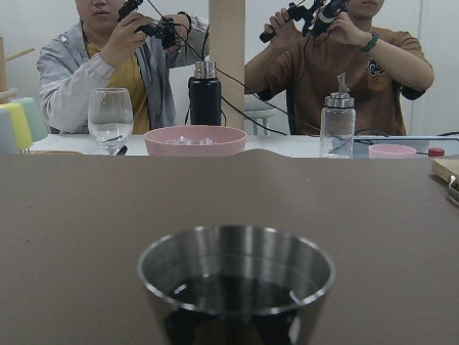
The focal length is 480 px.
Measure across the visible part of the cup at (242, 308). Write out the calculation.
True size ≈ 3.8 cm
Edges: (152, 308), (321, 308)
Size in the image = 321 - 152 = 169 px
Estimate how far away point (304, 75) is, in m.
1.70
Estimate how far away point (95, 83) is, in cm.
135.1
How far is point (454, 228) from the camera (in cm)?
42.6
